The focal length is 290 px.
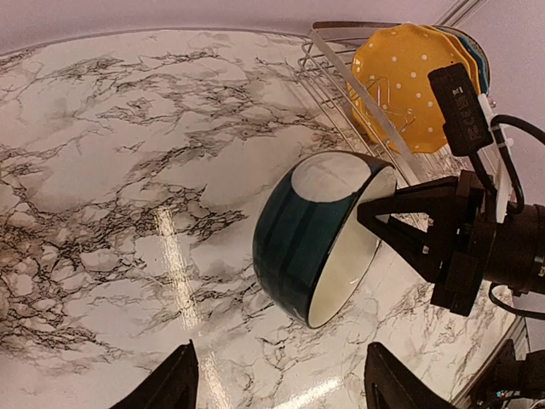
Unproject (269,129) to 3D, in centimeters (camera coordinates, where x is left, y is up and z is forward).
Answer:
(1.1, 10.8, 37.2)

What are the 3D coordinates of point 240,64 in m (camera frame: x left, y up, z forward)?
(0.057, 0.221, 0.395)

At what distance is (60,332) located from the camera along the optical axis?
0.202 metres

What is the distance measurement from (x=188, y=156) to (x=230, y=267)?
134mm

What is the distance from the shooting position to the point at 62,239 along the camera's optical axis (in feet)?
0.759

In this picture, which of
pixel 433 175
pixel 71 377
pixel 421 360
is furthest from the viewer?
pixel 433 175

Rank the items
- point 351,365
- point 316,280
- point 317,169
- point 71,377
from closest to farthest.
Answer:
point 316,280
point 317,169
point 71,377
point 351,365

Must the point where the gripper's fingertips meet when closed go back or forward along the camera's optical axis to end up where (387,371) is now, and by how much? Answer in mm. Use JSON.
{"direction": "back", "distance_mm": 22}

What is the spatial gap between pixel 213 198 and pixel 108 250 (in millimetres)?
126

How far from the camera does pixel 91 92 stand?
29.0 cm

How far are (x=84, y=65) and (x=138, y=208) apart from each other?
230 millimetres

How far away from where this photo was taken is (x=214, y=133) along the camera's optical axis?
337mm

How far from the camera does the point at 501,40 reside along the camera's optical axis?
1.435ft

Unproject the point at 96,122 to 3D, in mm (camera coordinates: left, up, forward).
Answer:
(214, 104, 282)

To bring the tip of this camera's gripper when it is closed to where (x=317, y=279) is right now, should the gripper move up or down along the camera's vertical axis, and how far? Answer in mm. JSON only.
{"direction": "up", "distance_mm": 21}

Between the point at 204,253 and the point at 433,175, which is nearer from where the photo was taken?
the point at 204,253

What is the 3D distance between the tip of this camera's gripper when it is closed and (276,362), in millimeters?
210

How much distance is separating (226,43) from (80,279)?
0.391 meters

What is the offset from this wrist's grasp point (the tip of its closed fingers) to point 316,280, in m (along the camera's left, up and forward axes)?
(-0.017, 0.020, 0.038)

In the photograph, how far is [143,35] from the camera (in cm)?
34.7

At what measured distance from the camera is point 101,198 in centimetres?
26.1

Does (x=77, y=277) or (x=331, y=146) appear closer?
(x=77, y=277)

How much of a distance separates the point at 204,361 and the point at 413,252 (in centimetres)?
21.4

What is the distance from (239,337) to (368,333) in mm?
164

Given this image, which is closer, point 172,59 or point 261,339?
point 261,339

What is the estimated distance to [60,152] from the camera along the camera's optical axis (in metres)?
0.254

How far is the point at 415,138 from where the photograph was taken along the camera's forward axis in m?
0.388
